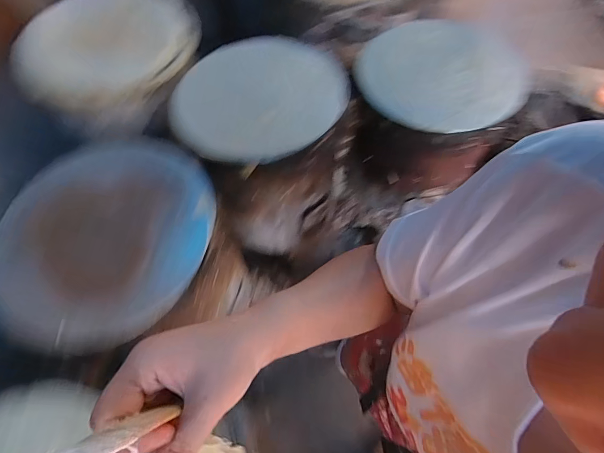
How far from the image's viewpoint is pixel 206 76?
0.77m

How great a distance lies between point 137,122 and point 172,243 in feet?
1.30

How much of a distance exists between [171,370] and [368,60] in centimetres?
86.2

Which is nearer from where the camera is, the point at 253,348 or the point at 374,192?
the point at 253,348

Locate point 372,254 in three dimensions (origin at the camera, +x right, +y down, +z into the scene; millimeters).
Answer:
(76, 30, 366)

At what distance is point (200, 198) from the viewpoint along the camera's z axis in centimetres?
63.1

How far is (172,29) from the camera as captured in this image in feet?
2.98

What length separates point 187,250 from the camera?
1.953ft

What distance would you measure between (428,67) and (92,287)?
850mm

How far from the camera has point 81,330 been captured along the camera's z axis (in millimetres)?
524

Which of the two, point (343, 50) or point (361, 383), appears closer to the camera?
point (361, 383)

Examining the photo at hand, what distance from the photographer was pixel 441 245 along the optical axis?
9.89 inches

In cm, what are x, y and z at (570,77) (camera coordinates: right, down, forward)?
(76.8, -42.7, 97.3)

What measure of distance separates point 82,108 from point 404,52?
2.574 feet

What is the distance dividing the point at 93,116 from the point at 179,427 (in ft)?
2.71

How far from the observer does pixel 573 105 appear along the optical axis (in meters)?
0.90

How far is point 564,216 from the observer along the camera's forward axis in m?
0.19

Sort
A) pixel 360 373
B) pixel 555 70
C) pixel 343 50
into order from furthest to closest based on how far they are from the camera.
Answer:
pixel 343 50, pixel 555 70, pixel 360 373

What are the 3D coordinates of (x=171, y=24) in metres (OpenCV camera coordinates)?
(-0.348, -0.540, 0.908)

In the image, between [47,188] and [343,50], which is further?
[343,50]

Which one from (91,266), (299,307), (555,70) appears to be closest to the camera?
(299,307)

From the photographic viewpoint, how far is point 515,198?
0.672 feet

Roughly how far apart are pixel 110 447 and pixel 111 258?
50.9 centimetres
